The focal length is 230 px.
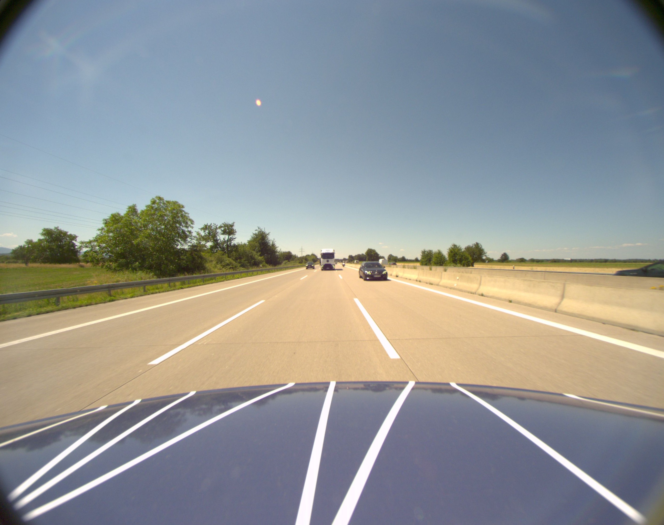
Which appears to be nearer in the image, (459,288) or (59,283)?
(459,288)

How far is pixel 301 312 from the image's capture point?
7.69 metres

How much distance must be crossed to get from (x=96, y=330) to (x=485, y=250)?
89406 mm

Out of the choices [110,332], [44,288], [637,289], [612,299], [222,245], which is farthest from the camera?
[222,245]

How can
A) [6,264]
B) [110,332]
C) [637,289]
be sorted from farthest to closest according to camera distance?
[6,264] > [637,289] > [110,332]

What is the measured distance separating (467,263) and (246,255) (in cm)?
5063

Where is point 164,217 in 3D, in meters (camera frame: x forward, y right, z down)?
(27.16, -19.64, -5.54)

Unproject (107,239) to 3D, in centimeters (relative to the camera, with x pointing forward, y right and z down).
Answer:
(2494, -2416, -273)

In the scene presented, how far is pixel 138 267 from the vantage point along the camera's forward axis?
25.2 metres

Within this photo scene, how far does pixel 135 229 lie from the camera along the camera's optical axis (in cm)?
2589

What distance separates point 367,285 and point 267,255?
59.8 m

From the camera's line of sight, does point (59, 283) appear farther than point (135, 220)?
Yes

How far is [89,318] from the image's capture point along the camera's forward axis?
765cm

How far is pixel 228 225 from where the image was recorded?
4792 cm

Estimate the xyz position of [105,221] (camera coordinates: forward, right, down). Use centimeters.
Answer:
(2832, -2769, -528)

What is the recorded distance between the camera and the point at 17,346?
508cm

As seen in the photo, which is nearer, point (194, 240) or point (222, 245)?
point (194, 240)

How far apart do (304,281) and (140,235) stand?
22234mm

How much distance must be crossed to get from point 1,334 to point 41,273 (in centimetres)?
6370

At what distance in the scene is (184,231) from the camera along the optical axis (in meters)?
29.7

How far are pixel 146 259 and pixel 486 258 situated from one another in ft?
279

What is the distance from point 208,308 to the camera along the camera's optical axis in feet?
29.0

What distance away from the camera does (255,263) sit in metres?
58.9
